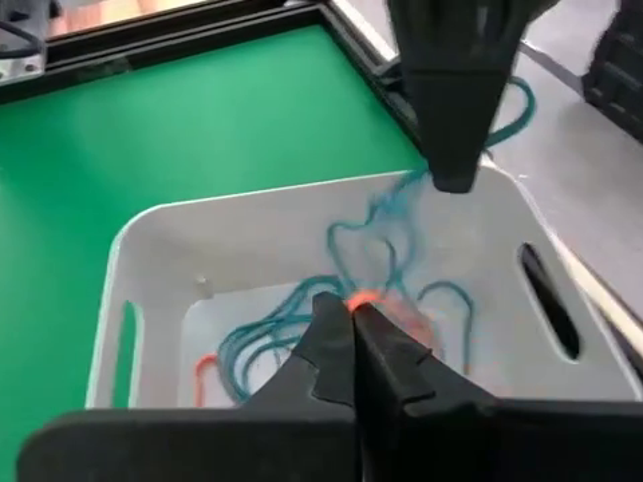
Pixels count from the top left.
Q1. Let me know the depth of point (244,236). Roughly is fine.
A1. 25 cm

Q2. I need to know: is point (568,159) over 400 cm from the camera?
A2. no

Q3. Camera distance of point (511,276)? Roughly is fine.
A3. 23 cm

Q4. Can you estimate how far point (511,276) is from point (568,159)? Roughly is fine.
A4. 151 cm

